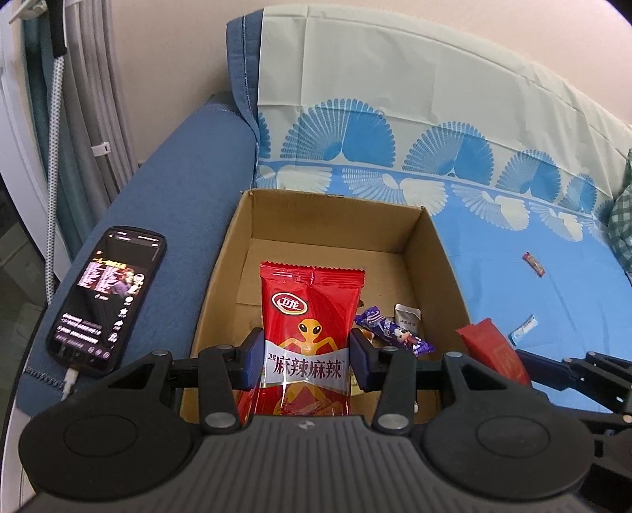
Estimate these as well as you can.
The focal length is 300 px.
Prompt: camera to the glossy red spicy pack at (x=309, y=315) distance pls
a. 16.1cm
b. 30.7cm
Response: a. 16.1cm

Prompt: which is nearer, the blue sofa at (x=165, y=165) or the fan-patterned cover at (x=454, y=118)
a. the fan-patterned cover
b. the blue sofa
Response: b. the blue sofa

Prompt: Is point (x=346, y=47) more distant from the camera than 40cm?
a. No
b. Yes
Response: b. Yes

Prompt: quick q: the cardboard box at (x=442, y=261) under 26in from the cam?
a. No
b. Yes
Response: b. Yes

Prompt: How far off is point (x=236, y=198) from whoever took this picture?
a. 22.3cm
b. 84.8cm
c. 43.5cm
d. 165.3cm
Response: c. 43.5cm

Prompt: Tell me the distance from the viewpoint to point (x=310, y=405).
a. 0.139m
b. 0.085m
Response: a. 0.139m

